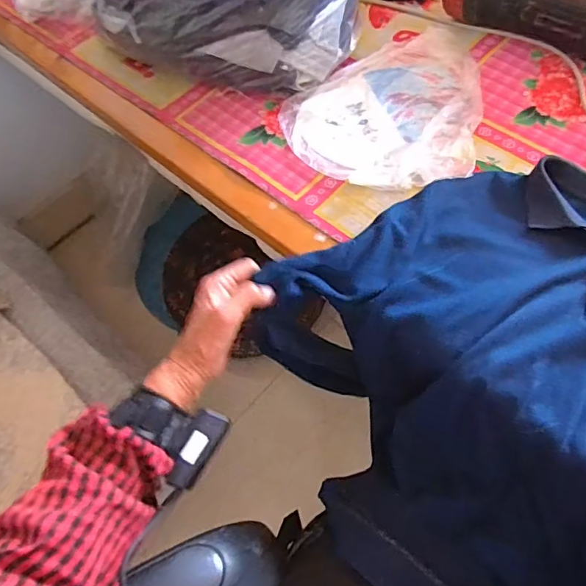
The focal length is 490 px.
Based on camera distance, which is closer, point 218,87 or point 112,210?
point 218,87

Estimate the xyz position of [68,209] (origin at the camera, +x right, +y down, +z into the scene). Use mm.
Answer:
(-600, -241, 1442)

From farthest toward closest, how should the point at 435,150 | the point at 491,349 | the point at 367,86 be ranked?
the point at 367,86 > the point at 435,150 > the point at 491,349

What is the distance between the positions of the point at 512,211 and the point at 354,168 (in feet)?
0.629

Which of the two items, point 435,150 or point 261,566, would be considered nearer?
point 261,566

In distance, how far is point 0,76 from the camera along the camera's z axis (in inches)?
47.65

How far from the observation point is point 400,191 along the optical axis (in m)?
0.548

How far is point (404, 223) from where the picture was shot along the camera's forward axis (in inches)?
19.88

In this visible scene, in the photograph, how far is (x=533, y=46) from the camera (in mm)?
639

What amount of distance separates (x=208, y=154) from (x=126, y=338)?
480 mm

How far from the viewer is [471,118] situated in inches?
23.08

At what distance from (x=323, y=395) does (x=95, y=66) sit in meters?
0.795

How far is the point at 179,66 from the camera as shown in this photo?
668mm

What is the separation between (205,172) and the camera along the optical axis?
2.053ft

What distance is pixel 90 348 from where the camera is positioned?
0.884m

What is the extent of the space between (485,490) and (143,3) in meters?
0.697

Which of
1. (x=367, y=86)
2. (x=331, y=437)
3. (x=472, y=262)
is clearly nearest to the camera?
(x=472, y=262)

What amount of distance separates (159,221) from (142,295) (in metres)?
0.207

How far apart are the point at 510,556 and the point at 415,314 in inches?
10.60

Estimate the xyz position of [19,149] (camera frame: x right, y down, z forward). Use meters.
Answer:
(-0.679, -0.375, 1.345)

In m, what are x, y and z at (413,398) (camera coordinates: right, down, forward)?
(0.133, 0.111, 0.517)

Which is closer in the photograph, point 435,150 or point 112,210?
point 435,150

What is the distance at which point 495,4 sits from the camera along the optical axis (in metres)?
0.613
